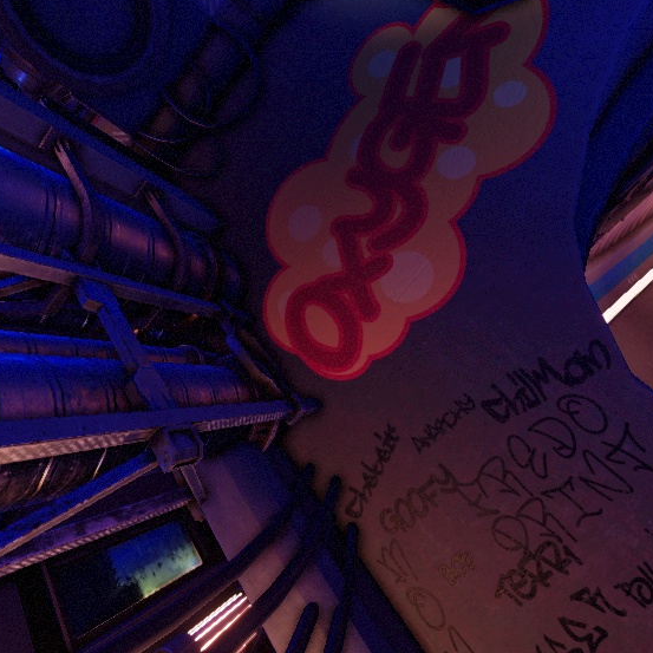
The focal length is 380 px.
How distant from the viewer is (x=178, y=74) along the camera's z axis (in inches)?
341

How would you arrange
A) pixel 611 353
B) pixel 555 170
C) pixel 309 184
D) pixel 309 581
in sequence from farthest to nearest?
pixel 309 184
pixel 555 170
pixel 611 353
pixel 309 581

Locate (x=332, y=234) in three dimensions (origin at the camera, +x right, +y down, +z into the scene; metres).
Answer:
(0.09, -1.70, 6.94)

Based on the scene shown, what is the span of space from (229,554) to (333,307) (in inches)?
159

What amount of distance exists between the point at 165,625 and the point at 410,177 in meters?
6.60

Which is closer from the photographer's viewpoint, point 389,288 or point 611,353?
point 611,353

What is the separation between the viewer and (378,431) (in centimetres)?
612

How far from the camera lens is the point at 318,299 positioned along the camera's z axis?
271 inches

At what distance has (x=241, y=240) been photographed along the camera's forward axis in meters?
7.79

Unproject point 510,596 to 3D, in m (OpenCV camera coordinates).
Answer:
(2.40, 3.54, 5.15)

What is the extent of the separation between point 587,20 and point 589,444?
603 cm

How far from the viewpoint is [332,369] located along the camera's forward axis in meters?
6.58

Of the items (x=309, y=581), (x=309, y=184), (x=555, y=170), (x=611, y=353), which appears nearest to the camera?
(x=309, y=581)

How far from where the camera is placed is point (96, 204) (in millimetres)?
4478

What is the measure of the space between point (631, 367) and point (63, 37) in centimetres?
3040

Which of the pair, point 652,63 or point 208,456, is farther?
point 652,63

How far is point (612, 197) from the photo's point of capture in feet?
34.5

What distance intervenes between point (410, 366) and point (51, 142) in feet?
19.8

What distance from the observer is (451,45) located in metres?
6.49

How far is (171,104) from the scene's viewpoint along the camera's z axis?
27.1 feet

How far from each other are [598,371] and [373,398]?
302 centimetres

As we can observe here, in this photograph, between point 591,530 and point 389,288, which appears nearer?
point 591,530

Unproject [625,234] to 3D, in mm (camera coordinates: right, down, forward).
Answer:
(22701, -7070, 30156)
